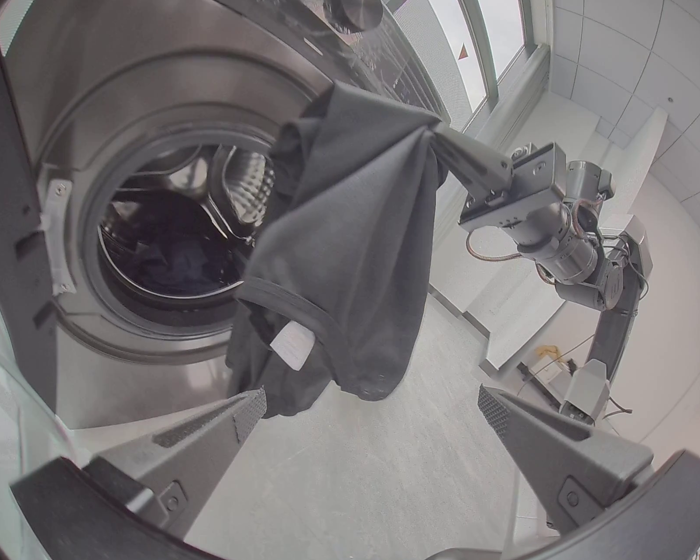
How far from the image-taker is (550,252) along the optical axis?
0.15m

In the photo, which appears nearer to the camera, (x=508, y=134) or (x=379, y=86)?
(x=379, y=86)

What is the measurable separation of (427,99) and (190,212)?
54.0 centimetres

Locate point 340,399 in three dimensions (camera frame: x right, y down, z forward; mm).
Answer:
(-38, 426, 754)

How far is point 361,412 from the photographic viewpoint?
29.32 inches

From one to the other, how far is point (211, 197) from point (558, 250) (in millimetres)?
618

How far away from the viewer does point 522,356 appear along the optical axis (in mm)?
1461

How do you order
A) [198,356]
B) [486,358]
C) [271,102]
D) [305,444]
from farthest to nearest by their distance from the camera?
[486,358]
[305,444]
[198,356]
[271,102]

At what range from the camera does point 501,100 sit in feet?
4.49

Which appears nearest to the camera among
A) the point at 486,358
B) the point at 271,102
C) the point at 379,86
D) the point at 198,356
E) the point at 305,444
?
the point at 271,102

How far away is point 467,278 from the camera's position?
86.13 inches

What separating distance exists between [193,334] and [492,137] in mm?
2257

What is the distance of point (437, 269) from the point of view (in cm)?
234.9

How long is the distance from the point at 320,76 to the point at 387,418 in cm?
96.8

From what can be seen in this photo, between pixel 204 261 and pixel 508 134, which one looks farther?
pixel 508 134

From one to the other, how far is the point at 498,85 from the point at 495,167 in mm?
2316

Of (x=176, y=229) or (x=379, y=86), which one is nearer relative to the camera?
(x=379, y=86)

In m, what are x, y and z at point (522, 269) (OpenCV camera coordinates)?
(1.766, -0.101, 1.953)

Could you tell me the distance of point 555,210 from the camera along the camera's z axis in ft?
0.43

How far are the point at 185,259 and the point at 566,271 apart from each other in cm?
58.4

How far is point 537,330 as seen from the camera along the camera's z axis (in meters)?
1.39

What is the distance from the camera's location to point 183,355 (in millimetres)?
337

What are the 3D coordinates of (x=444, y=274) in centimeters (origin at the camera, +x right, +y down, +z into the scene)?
(101.9, -6.1, 231.3)
